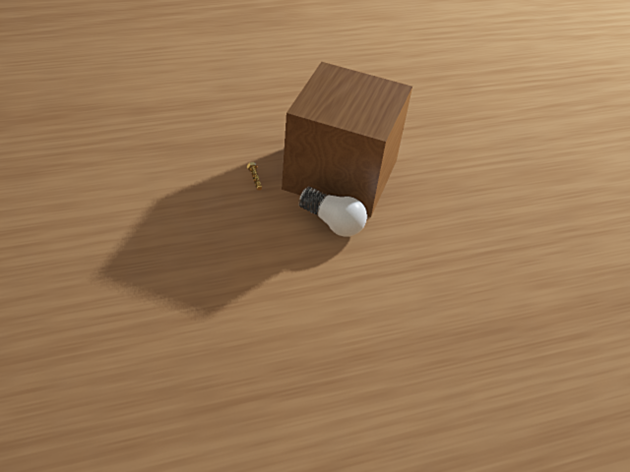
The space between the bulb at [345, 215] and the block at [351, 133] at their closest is 4 mm.
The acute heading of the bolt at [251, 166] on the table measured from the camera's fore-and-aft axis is 21°.
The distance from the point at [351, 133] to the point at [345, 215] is 39 mm.
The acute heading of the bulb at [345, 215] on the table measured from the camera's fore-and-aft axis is 64°.
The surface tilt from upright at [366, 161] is 0°.
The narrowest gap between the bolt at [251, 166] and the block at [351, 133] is 11 mm.
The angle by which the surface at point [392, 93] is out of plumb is 90°.
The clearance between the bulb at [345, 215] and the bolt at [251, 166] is 25 mm.
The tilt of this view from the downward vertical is 44°.
